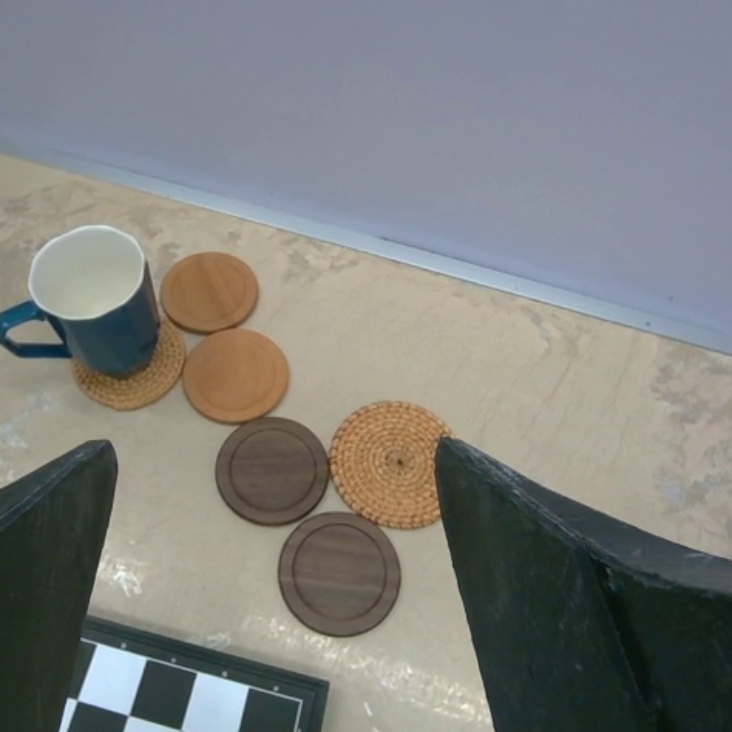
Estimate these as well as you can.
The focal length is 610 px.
Question: For the woven coaster at (138, 382), what's the left/right correction for the gripper?
Answer: left by 120 millimeters

Question: How far does the hand need to go straight ahead to be even with the woven coaster at (138, 382)?
Answer: 249 millimeters

